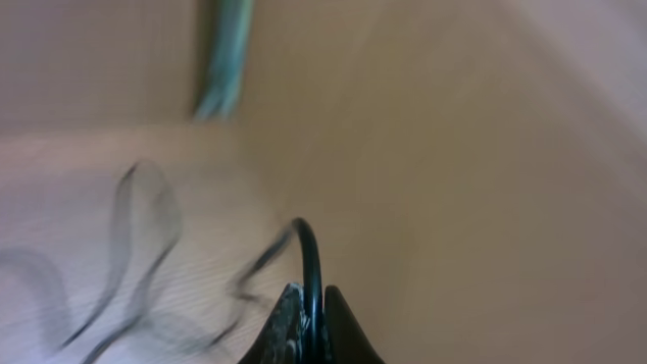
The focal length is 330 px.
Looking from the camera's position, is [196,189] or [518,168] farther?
[196,189]

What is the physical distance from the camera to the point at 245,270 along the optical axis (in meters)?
0.48

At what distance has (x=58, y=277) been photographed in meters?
0.39

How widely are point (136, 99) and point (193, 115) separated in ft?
0.33

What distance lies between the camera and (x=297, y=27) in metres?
0.34

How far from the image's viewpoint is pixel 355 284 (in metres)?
0.33

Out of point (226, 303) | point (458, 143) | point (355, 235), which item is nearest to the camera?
point (458, 143)

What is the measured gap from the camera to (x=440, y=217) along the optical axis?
0.732ft

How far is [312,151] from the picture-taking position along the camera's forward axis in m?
0.36

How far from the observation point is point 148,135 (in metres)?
0.54

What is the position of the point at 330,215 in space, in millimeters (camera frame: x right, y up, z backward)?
(7, -35, -350)

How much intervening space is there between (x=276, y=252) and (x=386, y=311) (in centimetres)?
24.7

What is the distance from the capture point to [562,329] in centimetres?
16.8

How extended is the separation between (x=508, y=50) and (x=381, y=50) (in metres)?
0.10

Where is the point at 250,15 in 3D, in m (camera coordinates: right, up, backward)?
(-0.099, 0.225, -0.443)

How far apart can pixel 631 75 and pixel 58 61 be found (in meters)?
0.53

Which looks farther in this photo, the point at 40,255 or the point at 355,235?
the point at 40,255

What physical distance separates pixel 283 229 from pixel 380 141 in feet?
0.86

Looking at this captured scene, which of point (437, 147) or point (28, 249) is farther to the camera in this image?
point (28, 249)

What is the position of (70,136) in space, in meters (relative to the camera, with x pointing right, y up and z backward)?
(-0.381, 0.069, -0.490)

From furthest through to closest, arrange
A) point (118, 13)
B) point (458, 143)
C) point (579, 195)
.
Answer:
point (118, 13) → point (458, 143) → point (579, 195)

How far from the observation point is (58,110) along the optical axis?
0.45 metres

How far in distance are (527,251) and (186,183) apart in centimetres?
47.1
